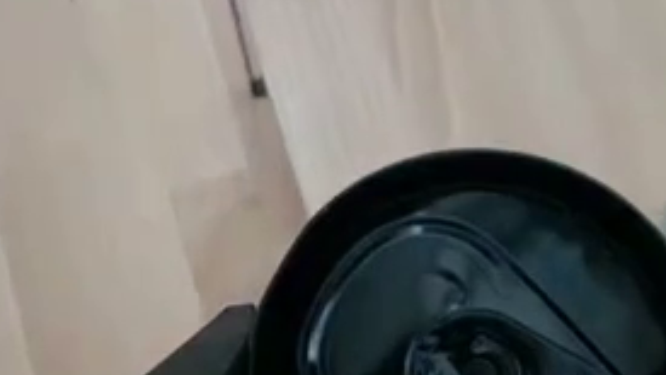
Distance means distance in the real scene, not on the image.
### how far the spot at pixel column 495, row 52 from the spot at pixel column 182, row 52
8.7in

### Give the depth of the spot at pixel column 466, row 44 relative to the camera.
12.6in

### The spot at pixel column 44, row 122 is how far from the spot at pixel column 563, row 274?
16.4in

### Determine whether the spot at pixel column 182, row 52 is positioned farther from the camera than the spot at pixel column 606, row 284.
yep

